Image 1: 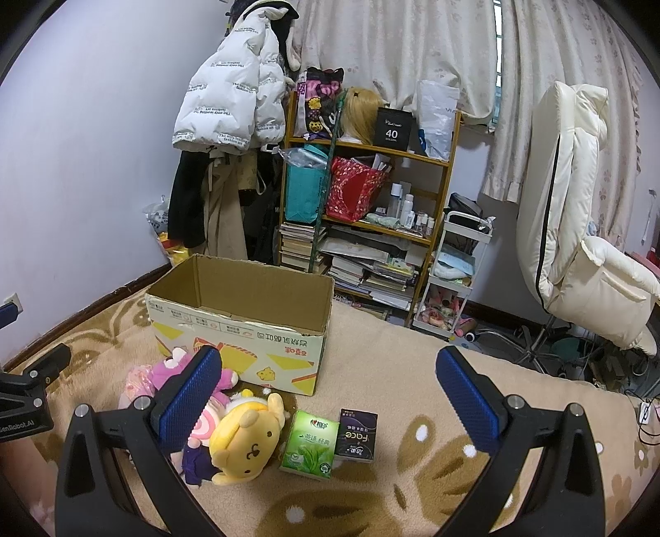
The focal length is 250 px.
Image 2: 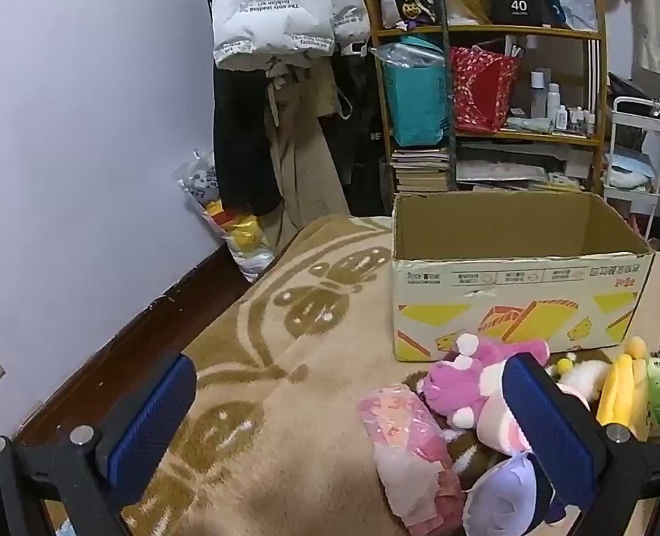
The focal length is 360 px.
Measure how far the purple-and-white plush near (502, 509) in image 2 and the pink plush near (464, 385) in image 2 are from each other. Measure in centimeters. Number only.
11.6
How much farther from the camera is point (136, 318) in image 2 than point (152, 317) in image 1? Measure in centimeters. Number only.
80.2
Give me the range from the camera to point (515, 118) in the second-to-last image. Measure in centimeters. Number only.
71.3
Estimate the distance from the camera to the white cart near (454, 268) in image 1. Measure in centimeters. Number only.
94.2
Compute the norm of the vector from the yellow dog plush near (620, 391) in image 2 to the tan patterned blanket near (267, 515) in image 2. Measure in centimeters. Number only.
27.4
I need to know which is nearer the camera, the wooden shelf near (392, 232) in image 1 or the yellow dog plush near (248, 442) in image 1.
yellow dog plush
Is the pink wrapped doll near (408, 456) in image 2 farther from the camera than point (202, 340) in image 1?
No.
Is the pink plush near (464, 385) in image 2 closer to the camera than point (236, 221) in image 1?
Yes.
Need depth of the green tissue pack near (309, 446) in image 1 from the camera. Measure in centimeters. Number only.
22.5
